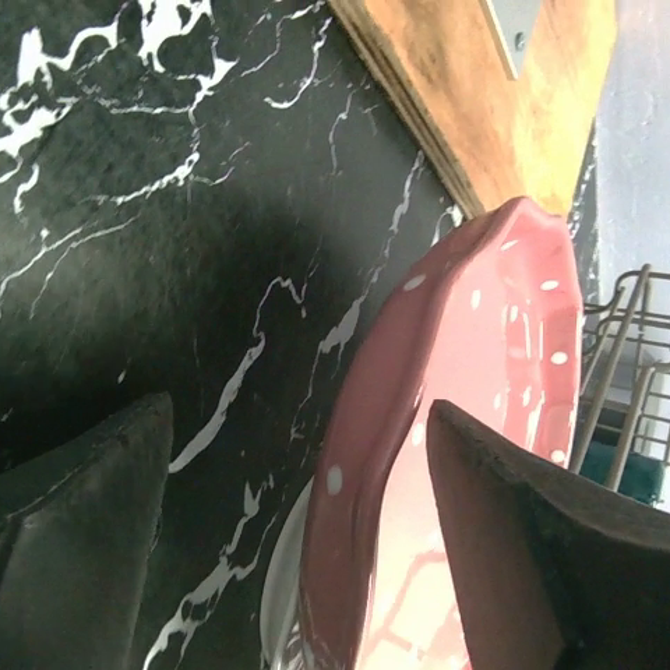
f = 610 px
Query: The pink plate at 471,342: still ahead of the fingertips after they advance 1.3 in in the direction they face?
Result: Yes
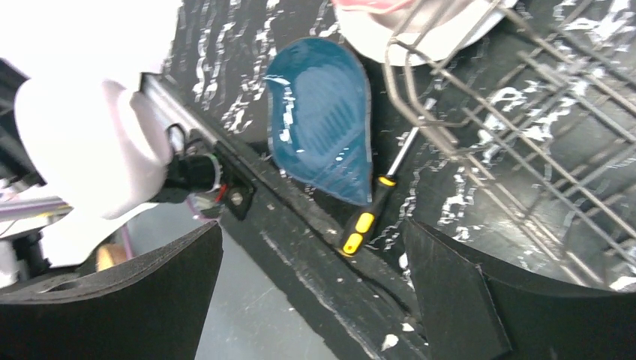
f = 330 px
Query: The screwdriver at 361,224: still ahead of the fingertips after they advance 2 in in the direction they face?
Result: Yes
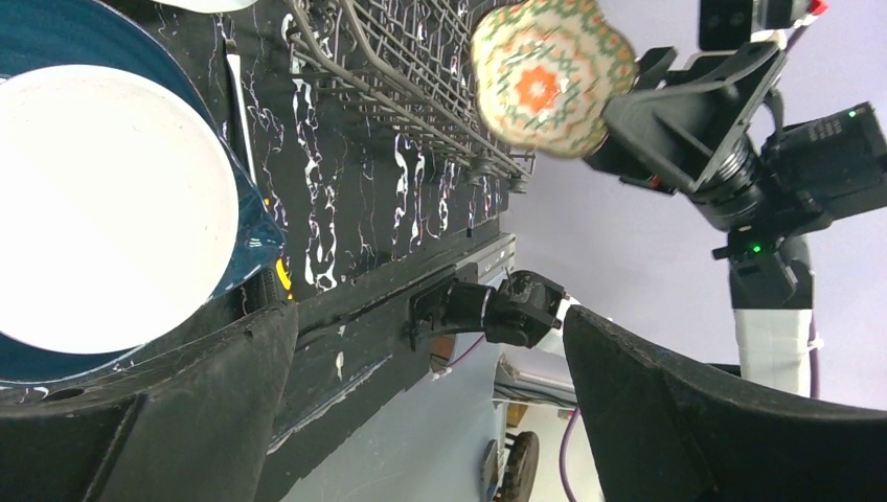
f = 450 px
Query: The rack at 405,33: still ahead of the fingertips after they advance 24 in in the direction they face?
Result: No
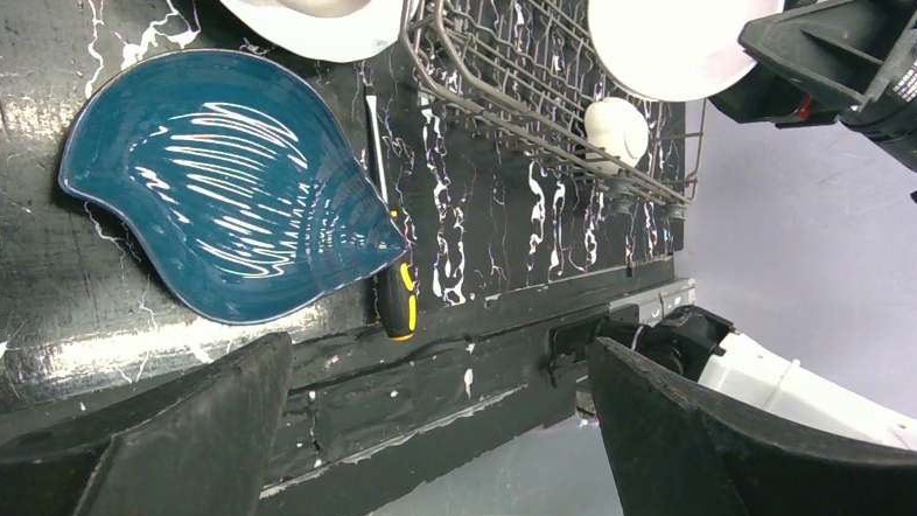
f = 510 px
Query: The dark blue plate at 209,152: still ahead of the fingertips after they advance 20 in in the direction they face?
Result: No
